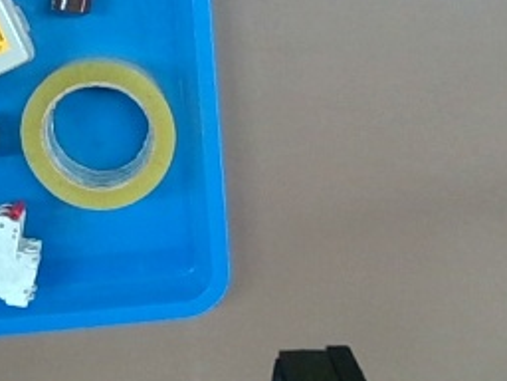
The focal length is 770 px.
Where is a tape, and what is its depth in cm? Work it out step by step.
Pixel: (88, 187)
Endpoints: (22, 134), (175, 134)
Size in the image = 175 − 22 = 153 px
Actual size ≈ 11.0 cm
Depth = focal length × actual size / size in the image = 770 × 11.0 / 153 = 55.4 cm
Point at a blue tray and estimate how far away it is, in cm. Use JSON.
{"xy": [149, 260], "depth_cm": 62.7}
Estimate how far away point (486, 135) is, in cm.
62.3
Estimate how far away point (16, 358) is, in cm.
63.5
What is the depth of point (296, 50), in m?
0.605
